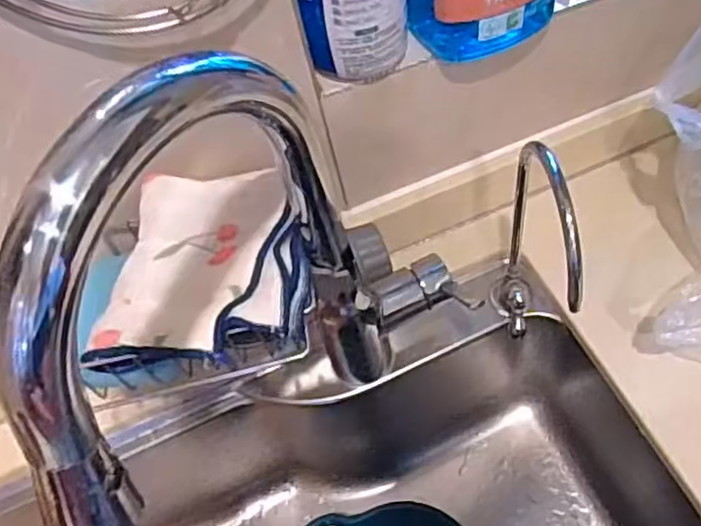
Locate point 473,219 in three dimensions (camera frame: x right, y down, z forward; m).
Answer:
(0.122, -0.044, 0.664)

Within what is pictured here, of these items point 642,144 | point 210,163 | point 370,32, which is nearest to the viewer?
point 370,32

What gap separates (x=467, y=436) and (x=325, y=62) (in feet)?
1.448

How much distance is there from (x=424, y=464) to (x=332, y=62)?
0.450 metres

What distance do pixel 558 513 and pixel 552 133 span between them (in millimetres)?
393

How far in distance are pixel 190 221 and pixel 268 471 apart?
13.46 inches

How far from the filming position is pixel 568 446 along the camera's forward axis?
71.1cm

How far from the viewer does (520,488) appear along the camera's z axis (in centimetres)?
70.1

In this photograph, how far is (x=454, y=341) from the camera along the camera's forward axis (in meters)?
0.604

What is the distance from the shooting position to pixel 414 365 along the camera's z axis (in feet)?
2.026

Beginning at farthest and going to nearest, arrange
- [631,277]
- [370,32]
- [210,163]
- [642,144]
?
[642,144] → [631,277] → [210,163] → [370,32]

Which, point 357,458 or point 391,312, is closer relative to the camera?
point 391,312

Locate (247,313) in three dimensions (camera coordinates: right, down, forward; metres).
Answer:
(-0.062, 0.032, 0.448)

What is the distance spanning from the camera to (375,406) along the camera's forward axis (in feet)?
2.168

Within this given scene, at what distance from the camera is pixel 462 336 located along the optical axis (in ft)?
1.976

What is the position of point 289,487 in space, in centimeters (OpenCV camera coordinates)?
(-6.3, 24.2, 75.4)

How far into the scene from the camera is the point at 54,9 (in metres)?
0.405

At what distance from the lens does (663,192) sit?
64.4 centimetres

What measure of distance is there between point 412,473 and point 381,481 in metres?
0.035

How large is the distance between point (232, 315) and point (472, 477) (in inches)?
15.66

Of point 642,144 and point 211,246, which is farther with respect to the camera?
point 642,144

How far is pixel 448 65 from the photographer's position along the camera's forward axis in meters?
0.523

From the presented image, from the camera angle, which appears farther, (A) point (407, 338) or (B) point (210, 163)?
(A) point (407, 338)
